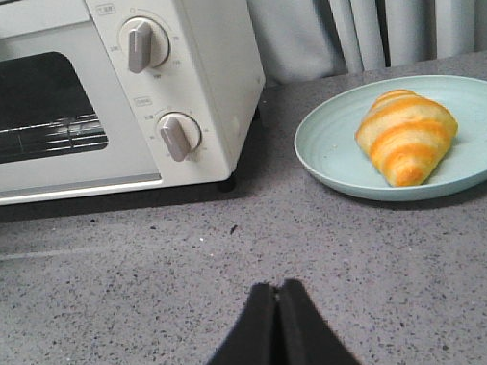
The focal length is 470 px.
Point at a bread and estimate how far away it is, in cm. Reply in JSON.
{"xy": [405, 134], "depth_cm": 37.7}
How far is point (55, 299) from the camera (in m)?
0.361
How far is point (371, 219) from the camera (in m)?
0.360
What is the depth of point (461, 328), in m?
0.266
